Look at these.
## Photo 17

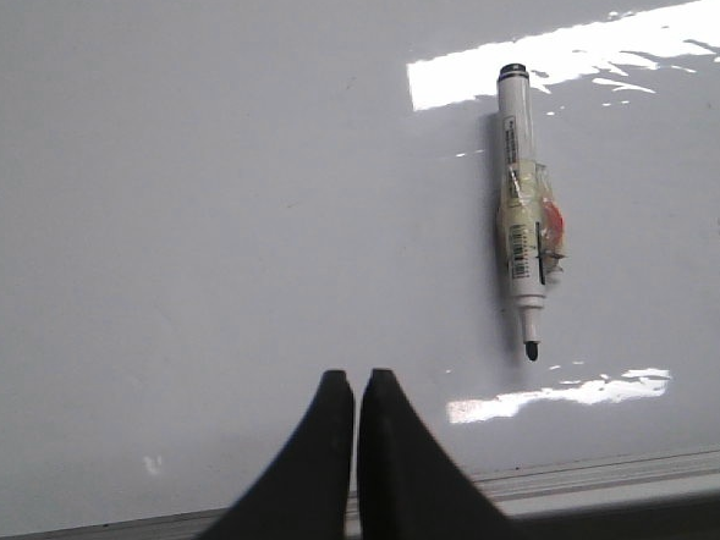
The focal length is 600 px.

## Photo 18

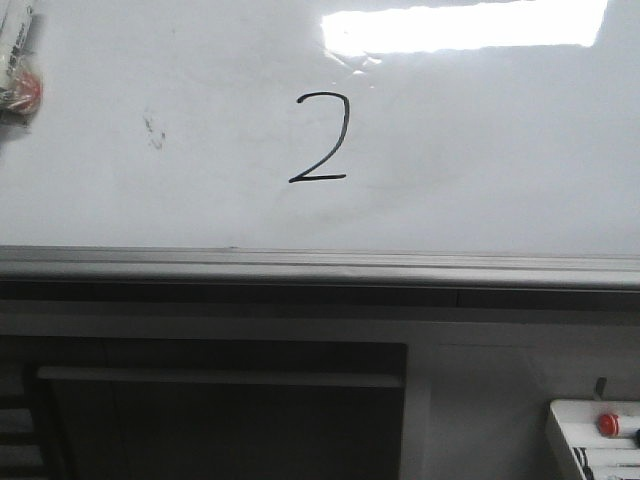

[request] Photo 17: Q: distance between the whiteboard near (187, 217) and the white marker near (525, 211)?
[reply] 160mm
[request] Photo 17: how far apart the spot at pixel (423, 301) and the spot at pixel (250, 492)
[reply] 210mm
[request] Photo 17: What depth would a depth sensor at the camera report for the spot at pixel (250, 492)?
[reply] 74mm
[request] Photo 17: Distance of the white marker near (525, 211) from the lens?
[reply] 261mm
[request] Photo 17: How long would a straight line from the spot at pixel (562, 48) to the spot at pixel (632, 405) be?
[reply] 178mm
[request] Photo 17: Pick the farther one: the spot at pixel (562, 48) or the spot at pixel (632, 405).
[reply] The spot at pixel (562, 48)
